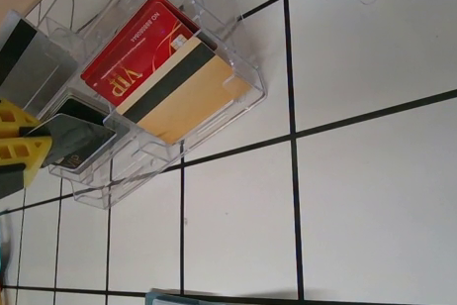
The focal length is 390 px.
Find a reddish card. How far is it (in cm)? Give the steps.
Location: (155, 32)
Edges: (118, 34), (155, 68)
Apparent size = sqrt((155 - 118)^2 + (68 - 34)^2) = 50 px
Real size ≈ 3.0 cm
Distance from the camera = focal length * real size / apparent size = 390 * 3.0 / 50 = 23.4 cm
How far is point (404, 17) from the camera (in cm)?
20.4
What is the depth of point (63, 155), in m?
0.313
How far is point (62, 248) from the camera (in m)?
0.417
